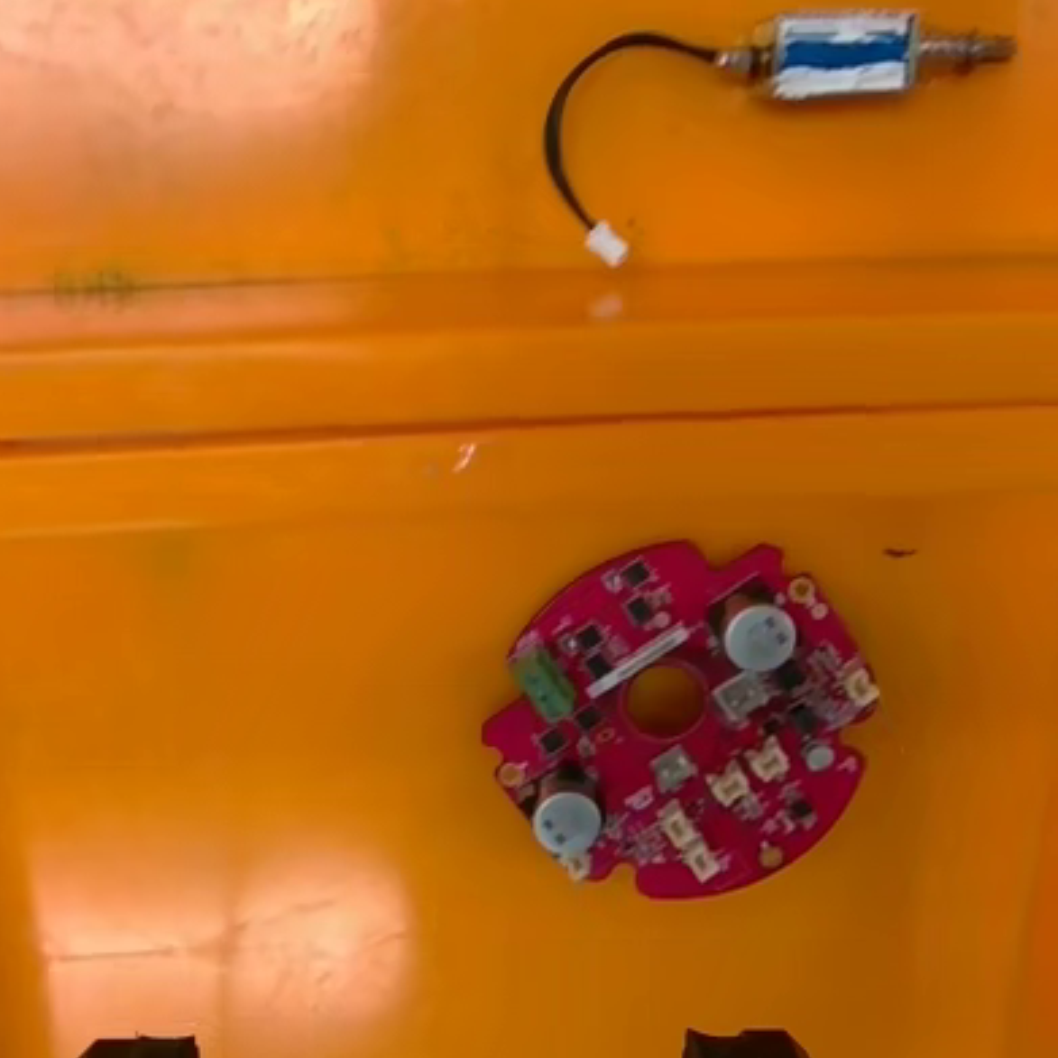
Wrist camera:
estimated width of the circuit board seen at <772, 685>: 8.8 centimeters
